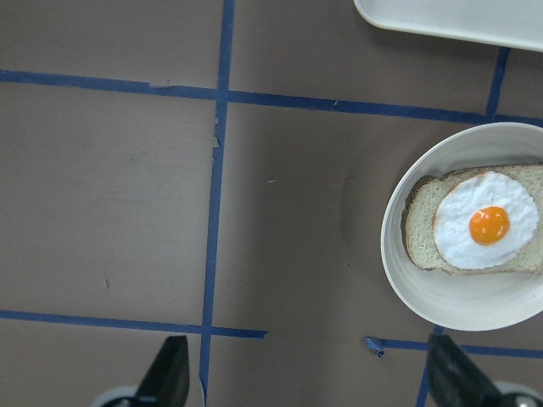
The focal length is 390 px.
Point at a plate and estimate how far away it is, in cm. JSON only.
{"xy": [490, 301], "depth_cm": 39.3}
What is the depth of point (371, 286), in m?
0.399
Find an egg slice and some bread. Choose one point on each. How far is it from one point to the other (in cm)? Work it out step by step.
Egg slice: at (487, 216), depth: about 34.7 cm
Bread: at (428, 191), depth: about 35.2 cm
Offset across the image: about 5.4 cm
Depth offset = 35.2 - 34.7 = 0.5 cm
Total distance = sqrt(offset across the image^2 + depth offset^2) = sqrt(5.4^2 + 0.5^2) = 5.4 cm
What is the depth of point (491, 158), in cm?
36.1
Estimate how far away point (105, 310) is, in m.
0.406
